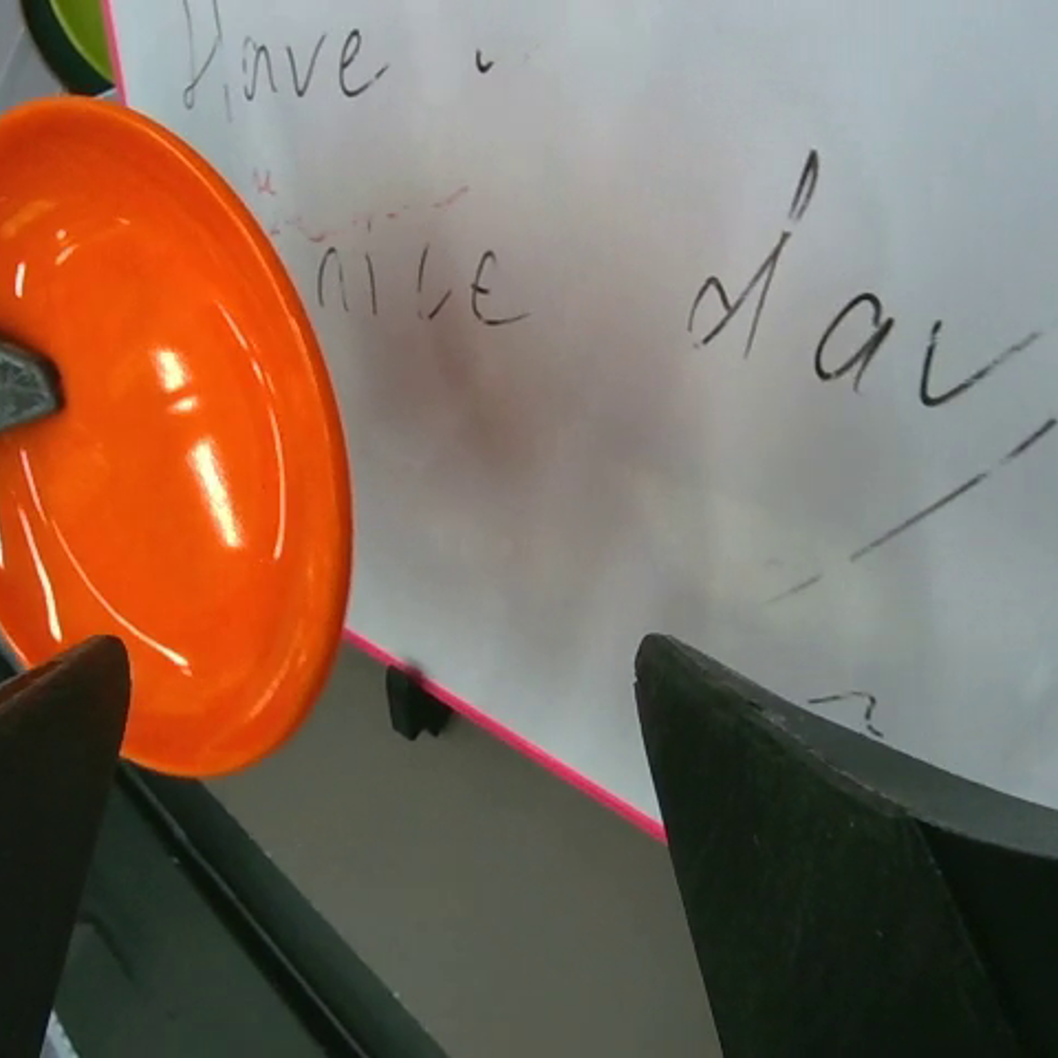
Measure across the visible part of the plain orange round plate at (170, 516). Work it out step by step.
Physical span ≈ 14.3 cm
Opposite edges: (52, 100), (220, 772)
Span in the image = √((220 - 52)² + (772 - 100)²) = 693 px
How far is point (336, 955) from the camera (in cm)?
37.4
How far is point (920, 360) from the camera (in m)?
0.168
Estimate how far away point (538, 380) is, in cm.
24.4
